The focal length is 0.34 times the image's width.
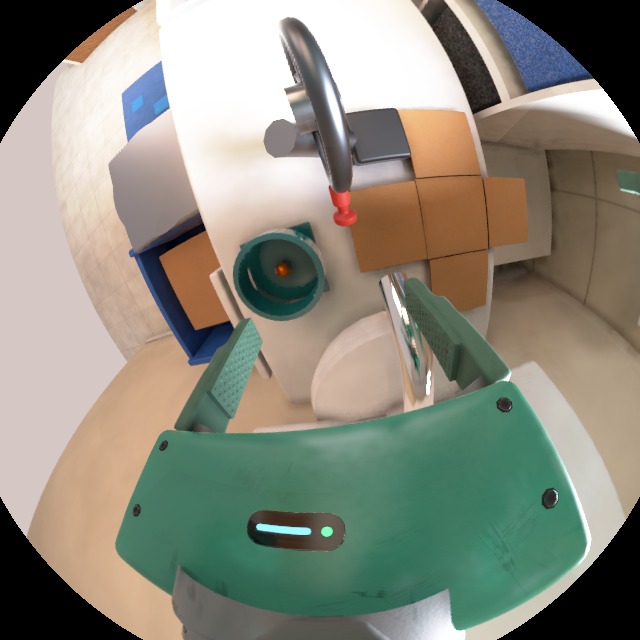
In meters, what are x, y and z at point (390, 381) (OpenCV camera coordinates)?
(0.118, 0.103, 0.347)

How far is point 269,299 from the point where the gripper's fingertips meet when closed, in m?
0.330

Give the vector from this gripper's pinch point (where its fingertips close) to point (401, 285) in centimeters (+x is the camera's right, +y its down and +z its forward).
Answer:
(7.5, -2.9, 6.0)

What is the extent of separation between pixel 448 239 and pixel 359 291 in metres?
0.216

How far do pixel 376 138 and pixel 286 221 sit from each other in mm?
223

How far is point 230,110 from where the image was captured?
259 millimetres

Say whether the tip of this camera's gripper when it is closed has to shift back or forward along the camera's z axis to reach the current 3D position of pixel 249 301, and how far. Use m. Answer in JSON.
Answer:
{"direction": "forward", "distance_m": 0.236}

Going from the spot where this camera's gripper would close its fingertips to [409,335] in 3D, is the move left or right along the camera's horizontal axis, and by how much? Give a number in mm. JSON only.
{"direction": "right", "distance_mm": 75}

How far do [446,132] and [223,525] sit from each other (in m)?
0.516

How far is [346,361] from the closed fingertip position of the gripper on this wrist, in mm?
227

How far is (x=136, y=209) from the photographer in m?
0.479

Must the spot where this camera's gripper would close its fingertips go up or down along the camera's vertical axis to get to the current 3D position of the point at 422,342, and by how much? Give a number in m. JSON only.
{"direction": "down", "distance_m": 0.025}

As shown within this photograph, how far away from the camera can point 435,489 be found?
0.088 feet

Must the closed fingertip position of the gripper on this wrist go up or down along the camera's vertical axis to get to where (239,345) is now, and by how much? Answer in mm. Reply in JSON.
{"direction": "down", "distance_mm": 20}

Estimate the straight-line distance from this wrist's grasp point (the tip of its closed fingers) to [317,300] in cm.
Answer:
23.0

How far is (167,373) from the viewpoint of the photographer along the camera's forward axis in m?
1.006

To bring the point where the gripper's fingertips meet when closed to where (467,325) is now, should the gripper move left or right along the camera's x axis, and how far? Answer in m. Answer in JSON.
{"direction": "right", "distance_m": 0.056}

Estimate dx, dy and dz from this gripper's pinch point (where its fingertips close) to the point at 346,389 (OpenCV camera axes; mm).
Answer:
(41, 127, 227)

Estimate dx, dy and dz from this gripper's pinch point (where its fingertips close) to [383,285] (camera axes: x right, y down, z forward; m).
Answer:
(0.059, -0.031, 0.071)

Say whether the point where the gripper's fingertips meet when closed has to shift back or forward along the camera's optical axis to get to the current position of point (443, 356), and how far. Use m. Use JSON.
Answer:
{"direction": "back", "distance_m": 0.061}
